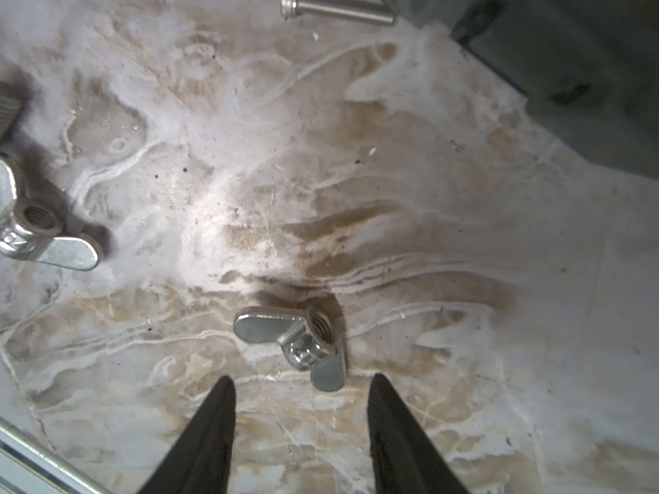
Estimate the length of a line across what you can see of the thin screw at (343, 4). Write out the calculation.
True size ≈ 3.3 cm
Edges: (281, 0), (385, 8)
Size in pixels = √((385 − 281)² + (8 − 0)²) = 104 px
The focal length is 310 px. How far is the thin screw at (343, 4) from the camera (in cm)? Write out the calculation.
Distance = focal length × true size ÷ size in pixels = 310 × 3.3 ÷ 104 = 9.8 cm
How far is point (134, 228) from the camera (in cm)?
13.2
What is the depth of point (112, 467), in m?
0.175
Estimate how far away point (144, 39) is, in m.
0.111
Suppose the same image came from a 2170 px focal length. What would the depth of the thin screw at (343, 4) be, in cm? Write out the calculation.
Distance = focal length × true size ÷ size in pixels = 2170 × 3.3 ÷ 104 = 68.9 cm
